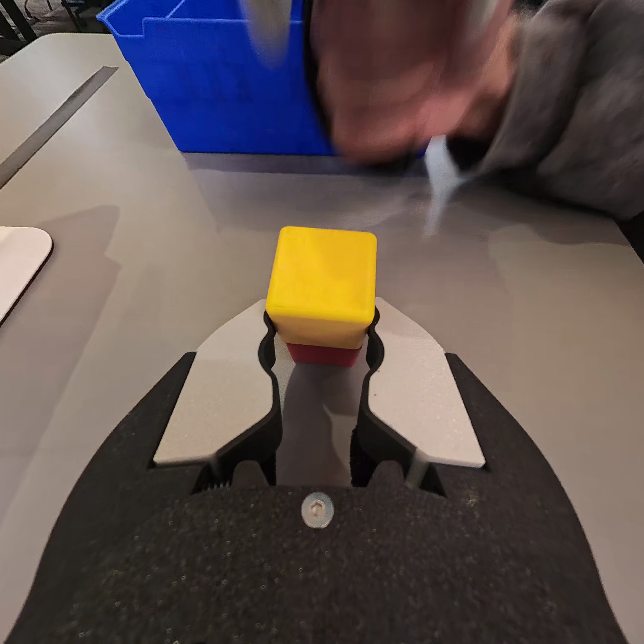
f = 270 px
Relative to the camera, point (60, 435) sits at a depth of 15.5 centimeters.
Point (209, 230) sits 23.6 centimeters from the camera.
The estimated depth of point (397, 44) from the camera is 11.5 centimeters.
